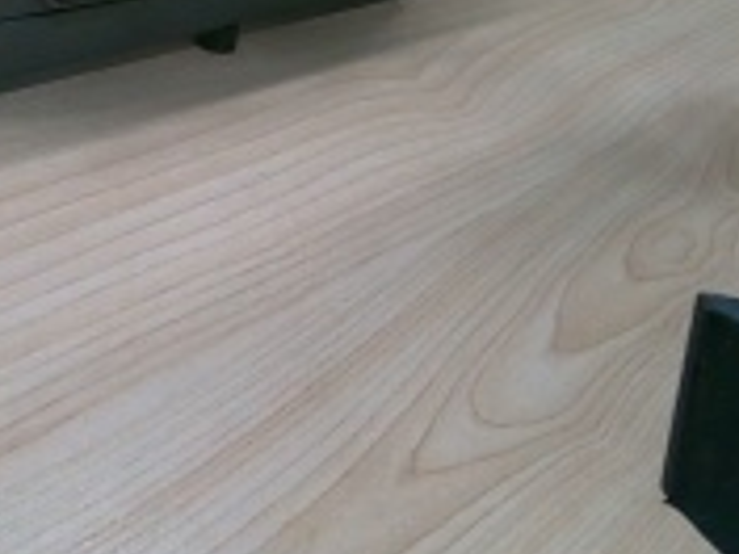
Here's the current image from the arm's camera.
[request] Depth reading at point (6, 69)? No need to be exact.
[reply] About 299 mm
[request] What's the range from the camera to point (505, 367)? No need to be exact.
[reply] About 271 mm
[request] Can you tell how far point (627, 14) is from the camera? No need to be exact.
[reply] About 562 mm
